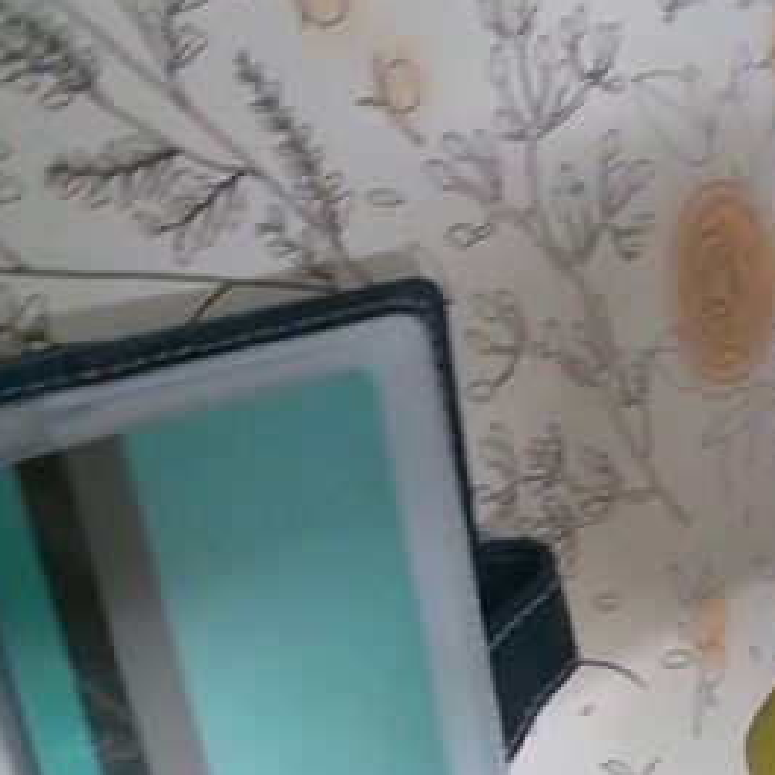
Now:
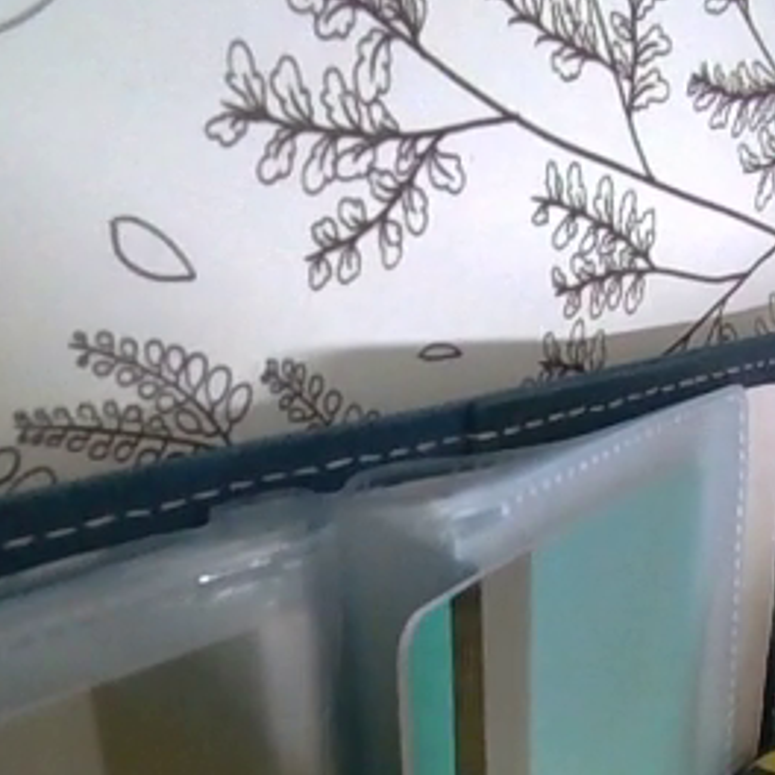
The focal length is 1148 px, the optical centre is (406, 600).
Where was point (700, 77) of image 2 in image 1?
[58, 167]
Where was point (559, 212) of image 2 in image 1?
out of view
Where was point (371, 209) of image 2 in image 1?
out of view
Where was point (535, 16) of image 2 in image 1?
out of view
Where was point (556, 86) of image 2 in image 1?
out of view
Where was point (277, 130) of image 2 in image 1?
out of view
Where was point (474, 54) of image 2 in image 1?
out of view
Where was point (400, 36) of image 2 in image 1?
out of view
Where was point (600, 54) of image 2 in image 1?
out of view
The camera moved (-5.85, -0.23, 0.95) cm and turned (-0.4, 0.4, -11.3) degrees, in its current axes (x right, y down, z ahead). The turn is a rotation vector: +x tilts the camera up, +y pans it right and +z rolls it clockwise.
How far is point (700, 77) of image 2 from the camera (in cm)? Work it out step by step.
In image 1: (58, 167)
Lens distortion: small
With the camera's turn undone = (58, 167) rotated by (0.4, -0.4, 11.3) degrees = (141, 96)
Parallax in x = 141 − 700 = -559 px
Pixels from centre = 141 − 406 = -265 px
Depth = (focal length × move right − pixels from centre × move ahead) ÷ parallax = (1148 × (-5.85) − (-265) × 0.95) ÷ (-559) = (-6715.8 − (-251.75)) ÷ (-559) = -6464.05 ÷ (-559) = 11.6 cm
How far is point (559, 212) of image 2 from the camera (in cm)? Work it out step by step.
In image 1: out of view, so can't triangulate
Depth by eye ≈ 10.6 cm
